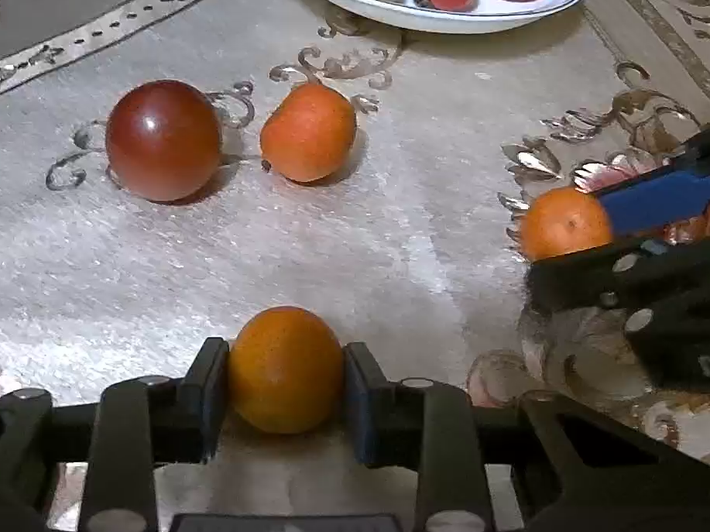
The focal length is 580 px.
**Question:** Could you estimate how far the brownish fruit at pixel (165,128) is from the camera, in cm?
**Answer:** approx. 18.1 centimeters

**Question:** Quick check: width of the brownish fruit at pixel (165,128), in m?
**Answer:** approx. 0.038 meters

